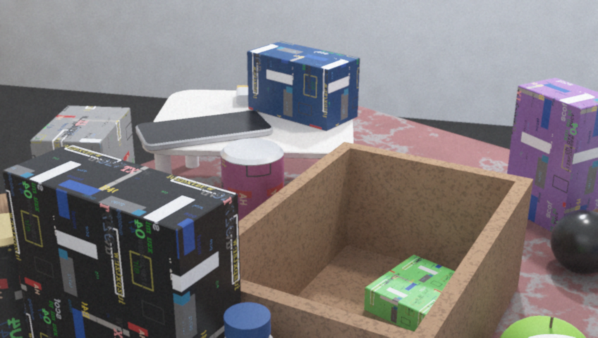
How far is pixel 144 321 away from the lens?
0.516 metres

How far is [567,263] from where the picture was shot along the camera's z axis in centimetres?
78.8

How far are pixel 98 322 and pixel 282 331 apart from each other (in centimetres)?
13.1

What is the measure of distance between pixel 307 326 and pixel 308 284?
24.2 cm

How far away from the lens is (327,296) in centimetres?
76.1

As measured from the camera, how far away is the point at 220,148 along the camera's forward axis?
33.44 inches

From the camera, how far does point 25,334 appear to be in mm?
630

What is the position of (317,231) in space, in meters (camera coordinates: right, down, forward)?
(0.019, 0.063, 0.774)

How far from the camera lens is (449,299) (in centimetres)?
54.7

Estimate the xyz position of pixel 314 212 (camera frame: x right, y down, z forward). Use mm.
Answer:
(15, 43, 757)

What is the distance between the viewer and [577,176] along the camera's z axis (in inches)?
33.66

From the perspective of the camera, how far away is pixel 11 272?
1.985 ft

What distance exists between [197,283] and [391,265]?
0.358 metres

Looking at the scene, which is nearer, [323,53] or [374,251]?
[374,251]

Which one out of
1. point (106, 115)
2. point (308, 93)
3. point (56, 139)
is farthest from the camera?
point (308, 93)

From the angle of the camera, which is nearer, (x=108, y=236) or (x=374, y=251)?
(x=108, y=236)

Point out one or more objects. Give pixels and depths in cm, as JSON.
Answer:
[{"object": "box", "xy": [556, 148], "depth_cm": 85.8}, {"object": "ball", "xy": [577, 241], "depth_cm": 77.4}, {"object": "plug", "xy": [242, 95], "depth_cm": 97.4}]

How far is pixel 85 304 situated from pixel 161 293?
0.083 m
